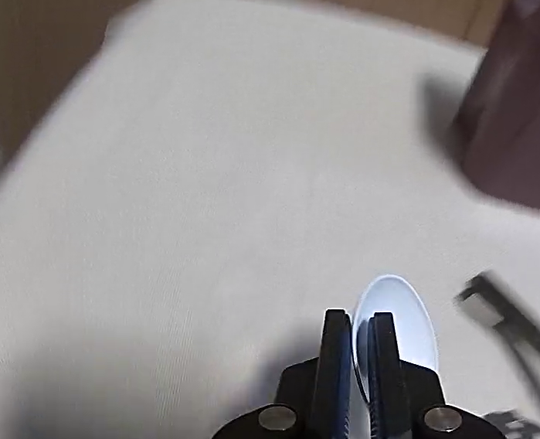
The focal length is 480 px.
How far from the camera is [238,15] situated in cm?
35.3

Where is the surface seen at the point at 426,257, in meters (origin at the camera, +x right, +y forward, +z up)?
(0.072, 0.212, -0.018)

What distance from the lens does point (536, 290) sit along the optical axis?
0.20m

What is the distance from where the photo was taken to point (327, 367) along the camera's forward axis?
96 millimetres

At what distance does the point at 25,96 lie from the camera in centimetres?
48.2

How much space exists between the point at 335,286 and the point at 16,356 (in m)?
0.13

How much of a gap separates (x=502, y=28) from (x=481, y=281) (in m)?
0.15

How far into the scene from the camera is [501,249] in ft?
0.73

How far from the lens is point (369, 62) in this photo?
1.080 ft

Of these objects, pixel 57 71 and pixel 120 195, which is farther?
pixel 57 71

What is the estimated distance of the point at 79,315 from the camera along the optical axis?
17.1cm

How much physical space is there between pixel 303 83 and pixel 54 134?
157mm

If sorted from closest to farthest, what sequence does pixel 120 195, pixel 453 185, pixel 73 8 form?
1. pixel 120 195
2. pixel 453 185
3. pixel 73 8

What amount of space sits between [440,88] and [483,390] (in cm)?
23.1

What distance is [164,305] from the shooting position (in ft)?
0.59

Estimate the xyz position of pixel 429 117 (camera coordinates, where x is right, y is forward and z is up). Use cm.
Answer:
(10.4, 29.4, 6.7)

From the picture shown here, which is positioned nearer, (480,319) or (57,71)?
(480,319)

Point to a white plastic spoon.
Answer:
[406, 321]
